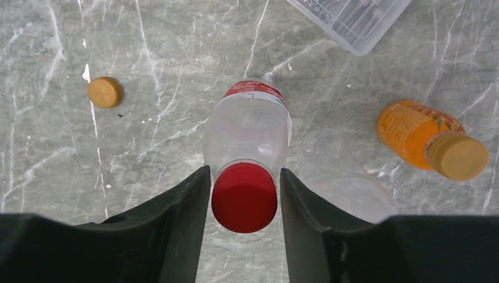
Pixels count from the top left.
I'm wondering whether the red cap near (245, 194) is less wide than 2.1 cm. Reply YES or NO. NO
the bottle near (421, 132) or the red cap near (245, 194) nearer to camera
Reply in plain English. Looking at the bottle near (421, 132) and the red cap near (245, 194), what sits nearer the lens is the red cap.
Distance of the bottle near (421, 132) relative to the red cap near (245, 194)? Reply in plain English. As the crow flies, the red cap near (245, 194) to the bottle near (421, 132) is 21.1 cm.
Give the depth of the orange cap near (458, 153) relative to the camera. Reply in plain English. Along the camera's viewing axis, the orange cap near (458, 153) is 21.6 cm out.
